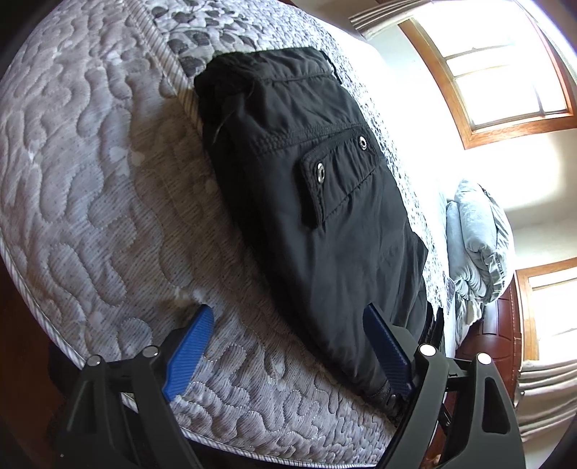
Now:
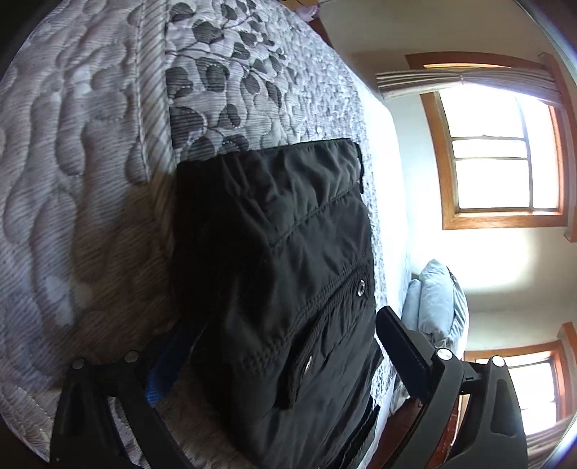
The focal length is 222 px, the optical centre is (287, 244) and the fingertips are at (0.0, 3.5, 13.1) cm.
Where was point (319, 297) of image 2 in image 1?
[316, 130]
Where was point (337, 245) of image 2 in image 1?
[326, 109]
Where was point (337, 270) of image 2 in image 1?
[331, 122]
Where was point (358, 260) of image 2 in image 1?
[351, 123]
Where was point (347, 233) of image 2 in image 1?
[333, 103]
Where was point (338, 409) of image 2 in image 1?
[392, 291]
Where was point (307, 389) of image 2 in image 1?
[342, 232]
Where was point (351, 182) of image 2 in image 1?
[321, 69]
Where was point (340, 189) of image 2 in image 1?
[310, 70]
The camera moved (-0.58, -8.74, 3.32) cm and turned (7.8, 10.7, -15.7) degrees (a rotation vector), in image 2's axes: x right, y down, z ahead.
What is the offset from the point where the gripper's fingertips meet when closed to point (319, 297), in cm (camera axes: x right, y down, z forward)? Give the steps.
In image 1: (316, 130)
Lens distortion: too large to triangulate
Depth by eye ≈ 12.2 cm
Right of the camera = (x - centre x) · depth / focal length = (319 - 287) · 12.2 / 222 = 1.8 cm
Down from the camera = (y - centre y) · depth / focal length = (297 - 244) · 12.2 / 222 = 2.9 cm
Offset = (right, down, depth) - fingertips = (1.8, 2.9, 12.2) - (0.0, 3.5, 13.1) = (1.8, -0.6, -0.9) cm
Between the fingers? yes
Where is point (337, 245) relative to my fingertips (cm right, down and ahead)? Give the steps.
In image 1: (326, 109)
Lens distortion: too large to triangulate
Depth by eye ≈ 14.2 cm
Right of the camera = (x - centre x) · depth / focal length = (337 - 287) · 14.2 / 222 = 3.2 cm
Down from the camera = (y - centre y) · depth / focal length = (245 - 244) · 14.2 / 222 = 0.1 cm
Offset = (right, down, depth) - fingertips = (3.2, 0.1, 14.2) - (0.0, 3.5, 13.1) = (3.2, -3.4, 1.1) cm
Between the fingers? no
